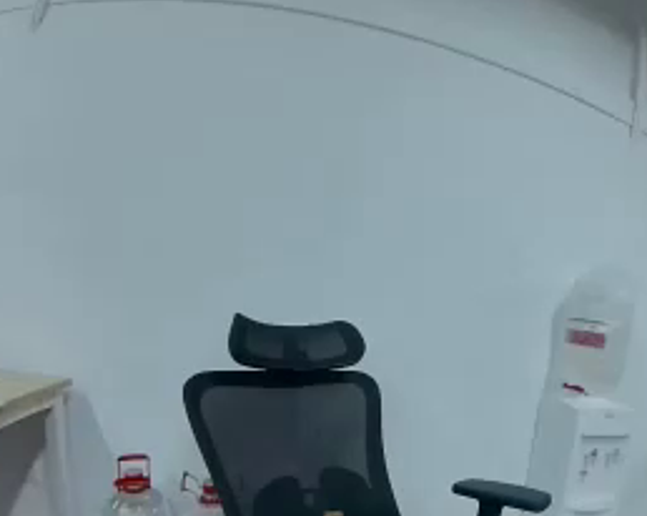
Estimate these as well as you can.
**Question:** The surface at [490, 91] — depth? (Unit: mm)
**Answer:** I'd estimate 1428 millimeters.

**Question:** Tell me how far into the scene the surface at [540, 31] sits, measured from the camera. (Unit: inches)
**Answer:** Somewhere near 58 inches.

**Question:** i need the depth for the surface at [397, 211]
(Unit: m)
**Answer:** I'd say 1.37 meters.

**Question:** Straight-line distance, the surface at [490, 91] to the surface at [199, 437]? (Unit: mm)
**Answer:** Around 1529 millimeters.

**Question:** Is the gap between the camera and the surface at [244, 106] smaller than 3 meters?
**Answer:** Yes

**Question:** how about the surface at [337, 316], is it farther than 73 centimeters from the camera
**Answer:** Yes

